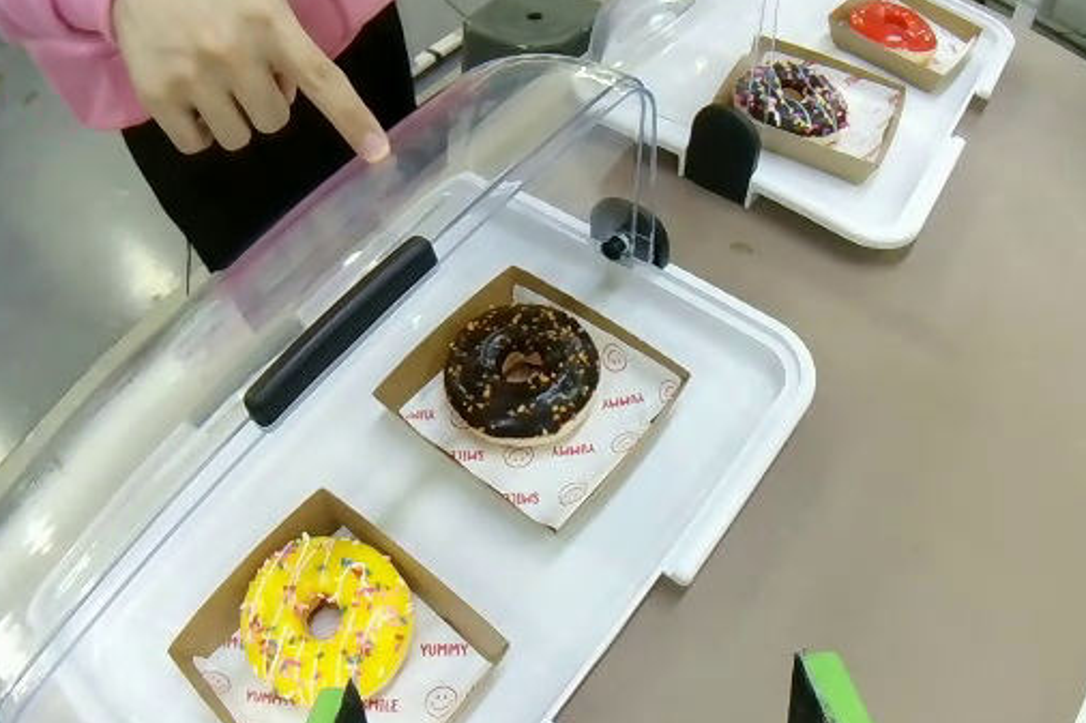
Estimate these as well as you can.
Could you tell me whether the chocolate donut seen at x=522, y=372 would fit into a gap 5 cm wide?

no

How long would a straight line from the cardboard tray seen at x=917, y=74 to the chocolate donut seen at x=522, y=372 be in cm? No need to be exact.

50 cm

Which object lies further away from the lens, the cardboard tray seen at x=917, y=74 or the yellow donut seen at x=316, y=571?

the cardboard tray

